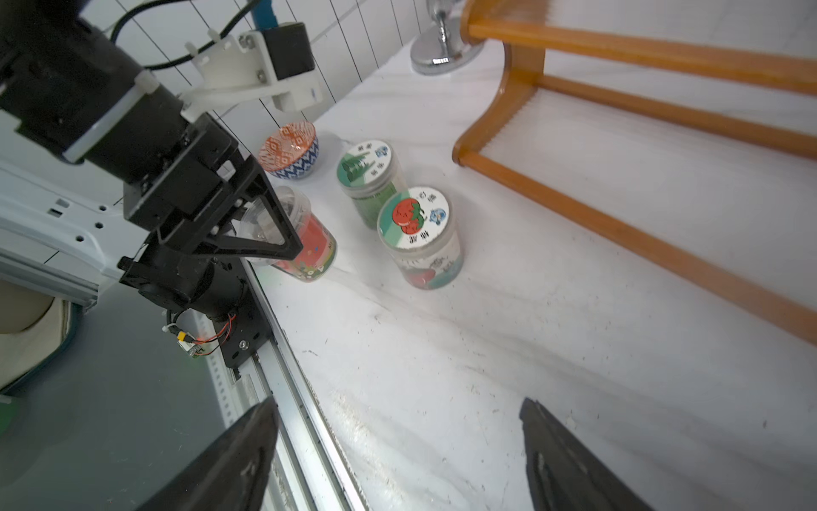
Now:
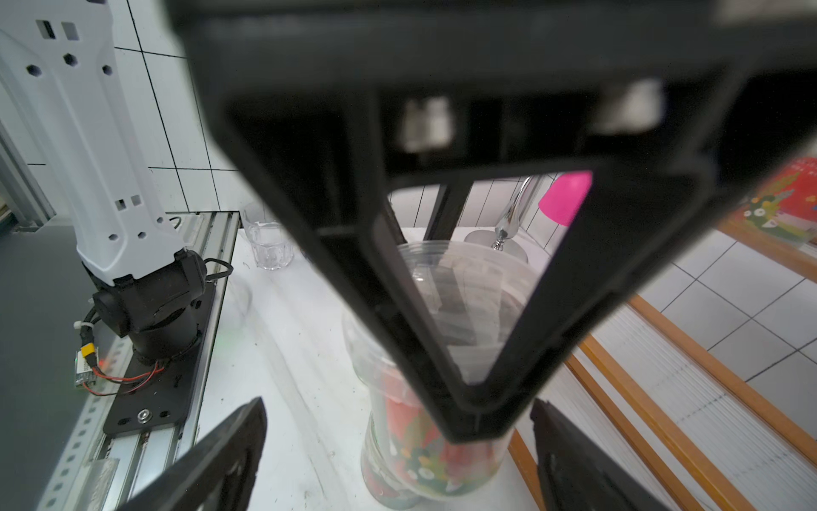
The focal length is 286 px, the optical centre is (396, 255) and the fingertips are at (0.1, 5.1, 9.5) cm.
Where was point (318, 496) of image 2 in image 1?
[385, 313]
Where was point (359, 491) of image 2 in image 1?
[412, 292]
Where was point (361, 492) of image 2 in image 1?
[413, 292]
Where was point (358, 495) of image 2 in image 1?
[412, 295]
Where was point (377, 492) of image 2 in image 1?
[421, 283]
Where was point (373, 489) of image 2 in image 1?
[418, 283]
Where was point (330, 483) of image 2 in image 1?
[389, 302]
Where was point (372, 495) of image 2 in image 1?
[420, 289]
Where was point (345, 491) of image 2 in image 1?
[403, 299]
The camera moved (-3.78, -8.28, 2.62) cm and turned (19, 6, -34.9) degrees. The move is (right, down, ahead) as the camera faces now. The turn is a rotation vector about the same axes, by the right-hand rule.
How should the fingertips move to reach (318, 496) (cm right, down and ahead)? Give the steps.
Match in image 1: (385, 313)
Lens distortion: small, but non-square pixels can throw off triangulation
Depth ≈ 28.4 cm
Right of the camera ≈ -7.8 cm
Down from the camera ≈ 22.3 cm
Offset = (right, down, depth) − fingertips = (-7.8, 22.3, 28.4) − (0.1, 5.1, 9.5) = (-7.9, 17.2, 18.9) cm
If I closed now, would that point be between the fingertips? no
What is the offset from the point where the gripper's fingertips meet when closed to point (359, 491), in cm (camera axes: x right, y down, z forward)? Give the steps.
Match in image 1: (412, 292)
Lens distortion: small, but non-square pixels can throw off triangulation
Depth ≈ 29.3 cm
Right of the camera ≈ -3.8 cm
Down from the camera ≈ 22.6 cm
Offset = (right, down, depth) − fingertips = (-3.8, 22.6, 29.3) − (0.1, 5.1, 9.5) = (-3.9, 17.5, 19.8) cm
If I closed now, would that point be between the fingertips? no
